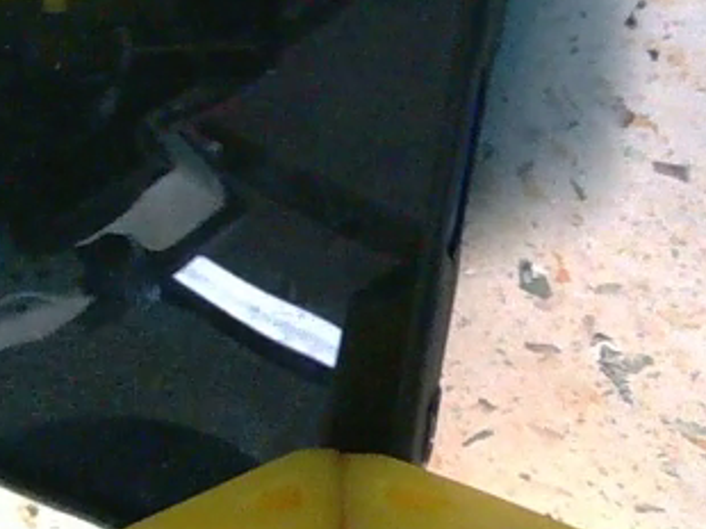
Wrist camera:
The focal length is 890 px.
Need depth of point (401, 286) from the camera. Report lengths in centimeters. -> 9.4 cm
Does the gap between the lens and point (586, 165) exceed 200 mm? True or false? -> False
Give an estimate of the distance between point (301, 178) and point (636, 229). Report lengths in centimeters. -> 3.4 cm
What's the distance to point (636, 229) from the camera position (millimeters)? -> 88 mm
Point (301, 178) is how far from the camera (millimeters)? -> 94 mm
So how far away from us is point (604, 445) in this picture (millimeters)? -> 94 mm
